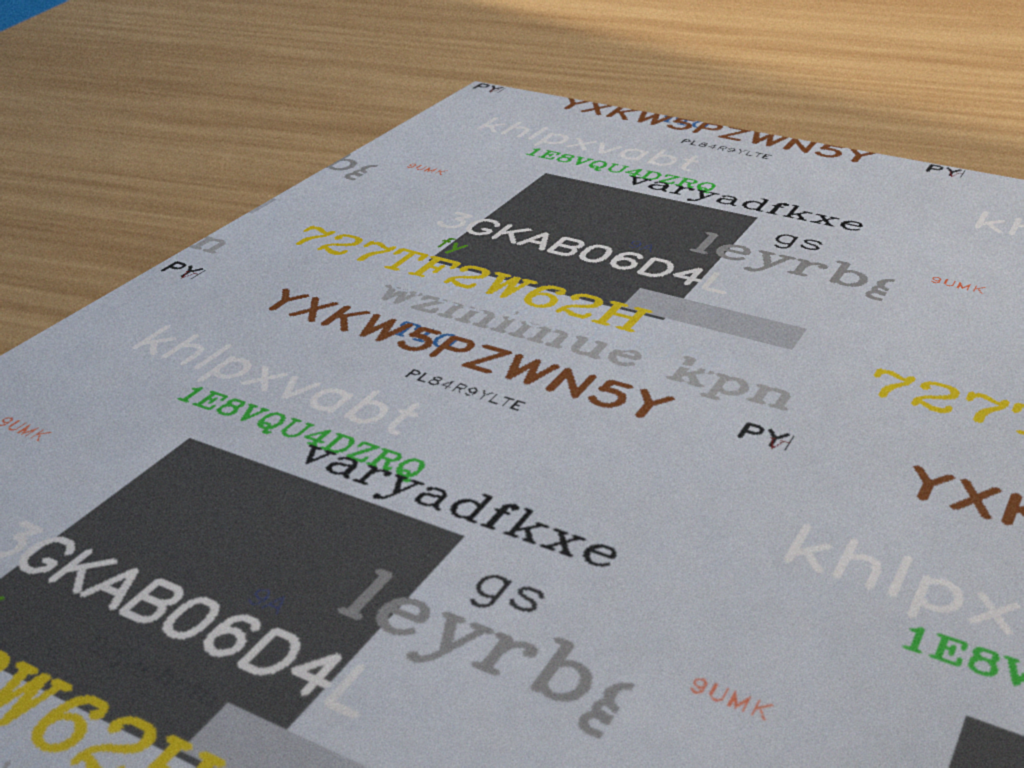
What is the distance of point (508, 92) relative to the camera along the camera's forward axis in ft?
1.20

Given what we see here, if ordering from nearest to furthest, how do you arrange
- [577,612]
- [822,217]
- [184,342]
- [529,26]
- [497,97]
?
[577,612] < [184,342] < [822,217] < [497,97] < [529,26]

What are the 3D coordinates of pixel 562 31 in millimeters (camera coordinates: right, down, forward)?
(17, -117, 416)

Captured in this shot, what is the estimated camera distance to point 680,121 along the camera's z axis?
1.131 ft

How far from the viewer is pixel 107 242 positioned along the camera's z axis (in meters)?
0.28

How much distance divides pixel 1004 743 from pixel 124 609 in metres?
0.12

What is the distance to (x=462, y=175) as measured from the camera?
0.32 meters

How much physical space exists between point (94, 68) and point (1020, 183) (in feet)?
0.89

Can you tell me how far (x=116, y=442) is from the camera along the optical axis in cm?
21.7

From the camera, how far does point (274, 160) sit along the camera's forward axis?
1.065 feet

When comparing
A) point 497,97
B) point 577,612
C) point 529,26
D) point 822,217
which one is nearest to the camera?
point 577,612

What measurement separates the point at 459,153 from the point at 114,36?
15.8cm

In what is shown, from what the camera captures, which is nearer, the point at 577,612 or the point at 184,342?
the point at 577,612

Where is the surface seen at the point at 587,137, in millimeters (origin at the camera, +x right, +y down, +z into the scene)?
(20, -66, 335)

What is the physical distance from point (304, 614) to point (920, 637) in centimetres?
8.7

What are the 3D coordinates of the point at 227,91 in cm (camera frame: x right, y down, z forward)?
(-8.4, -8.6, 37.0)

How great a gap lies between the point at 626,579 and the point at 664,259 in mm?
106

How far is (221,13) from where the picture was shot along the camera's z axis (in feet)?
1.44

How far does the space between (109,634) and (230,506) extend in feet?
0.10

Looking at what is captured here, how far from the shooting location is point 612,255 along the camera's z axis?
0.28 meters

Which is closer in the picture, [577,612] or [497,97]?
[577,612]

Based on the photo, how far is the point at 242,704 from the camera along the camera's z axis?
166 mm

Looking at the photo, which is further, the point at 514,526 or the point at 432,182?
the point at 432,182
